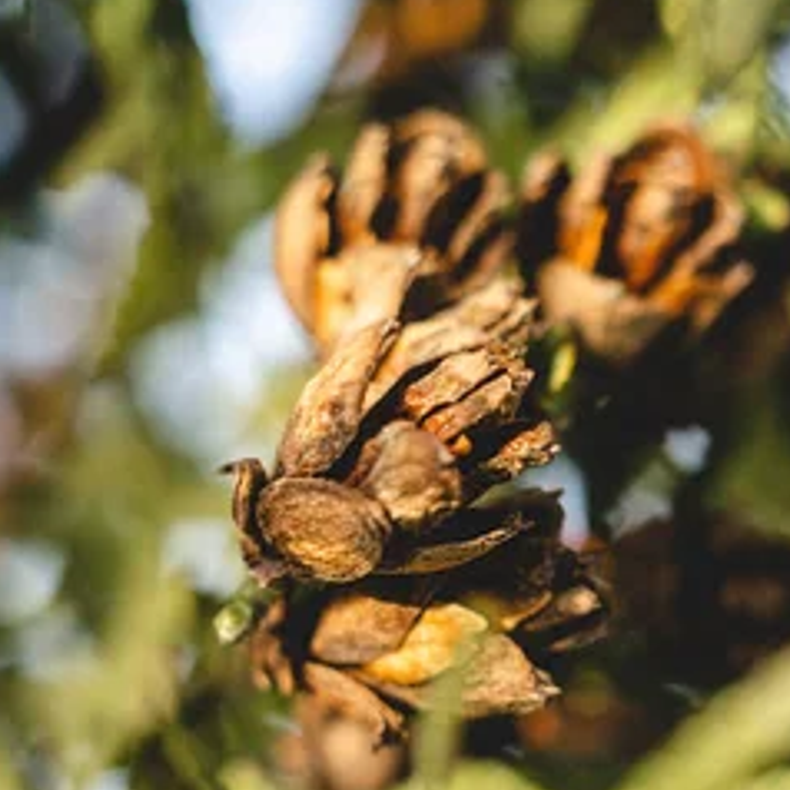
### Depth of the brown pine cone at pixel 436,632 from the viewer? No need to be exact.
That's 0.10 metres.

